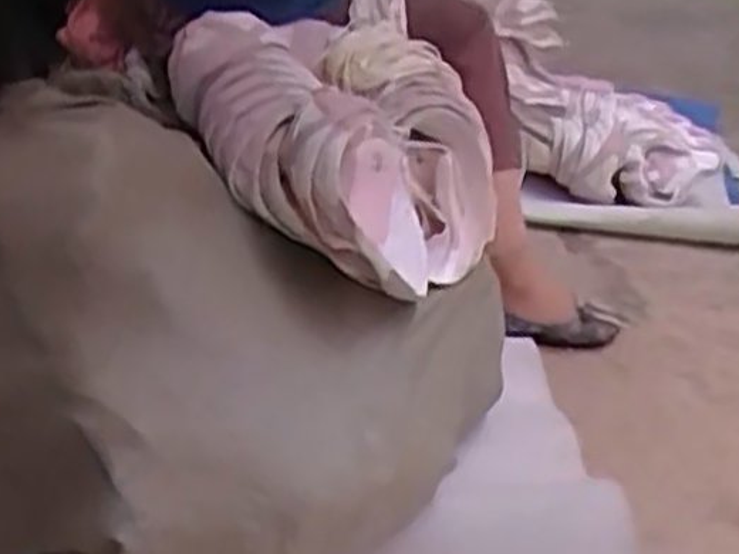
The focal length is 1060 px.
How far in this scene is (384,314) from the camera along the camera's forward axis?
1.100 m

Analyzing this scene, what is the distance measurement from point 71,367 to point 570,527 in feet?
1.735

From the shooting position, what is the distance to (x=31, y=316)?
0.909 metres

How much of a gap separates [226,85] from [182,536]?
1.555 ft

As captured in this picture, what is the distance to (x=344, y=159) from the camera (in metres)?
1.029

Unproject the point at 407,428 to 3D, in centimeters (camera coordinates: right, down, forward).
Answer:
(3.7, 14.9, 104.1)

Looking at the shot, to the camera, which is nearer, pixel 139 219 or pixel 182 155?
pixel 139 219

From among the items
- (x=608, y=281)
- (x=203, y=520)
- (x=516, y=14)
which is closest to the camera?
(x=203, y=520)

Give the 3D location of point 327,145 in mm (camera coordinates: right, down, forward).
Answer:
(-41, -127, 1024)

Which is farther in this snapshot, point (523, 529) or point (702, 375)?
point (702, 375)

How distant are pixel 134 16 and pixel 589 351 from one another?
73.9 cm

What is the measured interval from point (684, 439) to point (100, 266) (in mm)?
796

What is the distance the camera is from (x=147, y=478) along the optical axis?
875 mm

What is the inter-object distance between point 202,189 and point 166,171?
0.171 ft

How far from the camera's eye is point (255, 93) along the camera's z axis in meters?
1.074

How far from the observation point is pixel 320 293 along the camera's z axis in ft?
3.542

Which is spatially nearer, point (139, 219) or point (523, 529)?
point (139, 219)

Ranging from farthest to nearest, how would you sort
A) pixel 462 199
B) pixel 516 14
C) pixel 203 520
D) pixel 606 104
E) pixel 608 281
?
1. pixel 606 104
2. pixel 608 281
3. pixel 516 14
4. pixel 462 199
5. pixel 203 520

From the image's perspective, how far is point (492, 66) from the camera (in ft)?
4.821

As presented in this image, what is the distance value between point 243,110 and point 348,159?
0.134 meters

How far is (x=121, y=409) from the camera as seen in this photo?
895mm

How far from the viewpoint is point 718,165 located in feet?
6.193

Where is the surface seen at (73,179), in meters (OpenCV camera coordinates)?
(-0.257, -0.084, 0.908)
